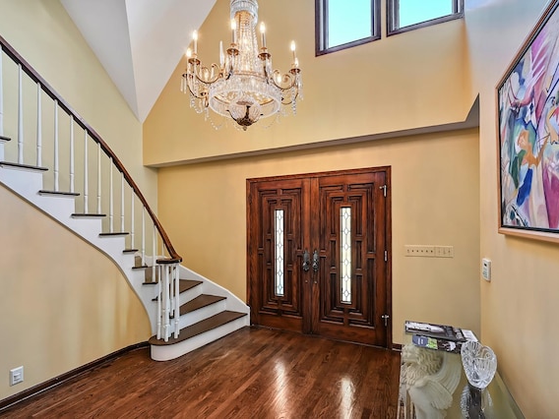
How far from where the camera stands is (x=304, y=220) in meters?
3.95

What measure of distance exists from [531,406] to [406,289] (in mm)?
2225

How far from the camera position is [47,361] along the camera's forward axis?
8.81ft

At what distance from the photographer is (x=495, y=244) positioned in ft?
5.75

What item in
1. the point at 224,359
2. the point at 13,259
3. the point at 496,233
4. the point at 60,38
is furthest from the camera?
the point at 60,38

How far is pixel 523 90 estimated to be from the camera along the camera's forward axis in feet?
4.16

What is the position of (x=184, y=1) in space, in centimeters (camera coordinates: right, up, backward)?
(-129, 284, -419)

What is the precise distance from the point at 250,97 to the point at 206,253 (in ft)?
9.30

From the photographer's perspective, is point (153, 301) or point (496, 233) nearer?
point (496, 233)

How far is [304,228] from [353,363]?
162cm

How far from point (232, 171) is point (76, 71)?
2.38 metres

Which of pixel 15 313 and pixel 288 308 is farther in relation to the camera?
pixel 288 308

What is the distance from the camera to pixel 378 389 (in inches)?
104

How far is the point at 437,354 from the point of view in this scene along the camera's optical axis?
1.73m

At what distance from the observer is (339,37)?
3.68 m

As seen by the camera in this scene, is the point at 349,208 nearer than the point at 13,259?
No

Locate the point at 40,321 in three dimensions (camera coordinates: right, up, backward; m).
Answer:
(-2.04, -0.96, -2.64)

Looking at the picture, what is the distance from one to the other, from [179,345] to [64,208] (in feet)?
5.88

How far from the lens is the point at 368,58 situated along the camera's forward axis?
134 inches

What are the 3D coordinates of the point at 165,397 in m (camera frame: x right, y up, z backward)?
(-0.94, -1.56, -2.54)

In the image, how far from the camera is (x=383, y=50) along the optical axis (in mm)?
3344

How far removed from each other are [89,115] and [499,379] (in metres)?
4.97

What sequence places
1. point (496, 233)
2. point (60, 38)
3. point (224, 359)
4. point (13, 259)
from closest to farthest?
1. point (496, 233)
2. point (13, 259)
3. point (224, 359)
4. point (60, 38)
